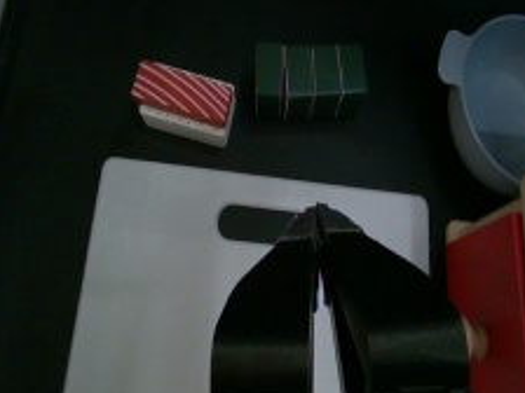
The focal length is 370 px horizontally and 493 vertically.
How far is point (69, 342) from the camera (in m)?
0.281
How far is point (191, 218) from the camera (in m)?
0.310
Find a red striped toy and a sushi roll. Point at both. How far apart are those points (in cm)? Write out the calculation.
Red striped toy: pixel (186, 97), depth ≈ 30.3 cm
Sushi roll: pixel (310, 80), depth ≈ 31.0 cm
Offset in the image plane ≈ 10.4 cm
Depth offset = 31.0 − 30.3 = 0.7 cm
Total distance = √(offset in the image plane² + depth offset²) = √(10.4² + 0.7²) = 10.4 cm
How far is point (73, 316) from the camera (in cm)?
28.6
